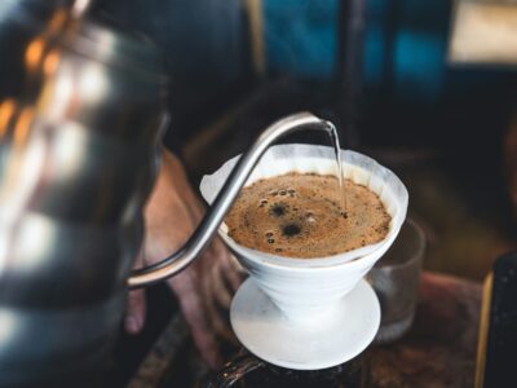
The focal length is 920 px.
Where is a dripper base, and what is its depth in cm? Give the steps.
Position in the image: (305, 333)
Opposite edges: (233, 327), (378, 329)
Size in pixels = sqrt((378 - 233)**2 + (329 - 327)**2) = 145 px
Physical size ~ 9.2 cm
Depth = focal length * physical size / size in pixels = 920 * 9.2 / 145 = 58.4 cm
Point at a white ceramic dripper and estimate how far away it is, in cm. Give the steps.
Position in the image: (314, 274)
Opposite edges: (291, 318), (343, 150)
Size in pixels = sqrt((343 - 291)**2 + (318 - 150)**2) = 176 px
Physical size ~ 10.5 cm
Depth = focal length * physical size / size in pixels = 920 * 10.5 / 176 = 54.9 cm
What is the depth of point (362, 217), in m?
0.58
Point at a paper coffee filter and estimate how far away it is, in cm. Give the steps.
Position in the image: (322, 167)
Opposite edges: (200, 188), (407, 195)
Size in pixels = sqrt((407 - 200)**2 + (195 - 188)**2) = 207 px
Physical size ~ 13.7 cm
Depth = focal length * physical size / size in pixels = 920 * 13.7 / 207 = 60.9 cm
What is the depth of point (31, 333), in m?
0.41
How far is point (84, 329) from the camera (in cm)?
42.6
